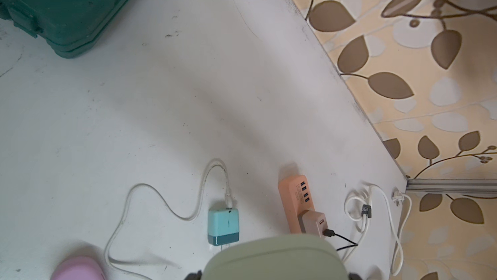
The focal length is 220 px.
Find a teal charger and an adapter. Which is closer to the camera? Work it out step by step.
Teal charger: at (223, 222), depth: about 31.7 cm
Adapter: at (315, 221), depth: about 37.0 cm
Comparison: 31.7 < 37.0
Answer: teal charger
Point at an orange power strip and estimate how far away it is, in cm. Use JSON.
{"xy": [296, 198], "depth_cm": 40.4}
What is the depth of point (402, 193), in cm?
72.5
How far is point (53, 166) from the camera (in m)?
0.230
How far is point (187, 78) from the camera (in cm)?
32.4
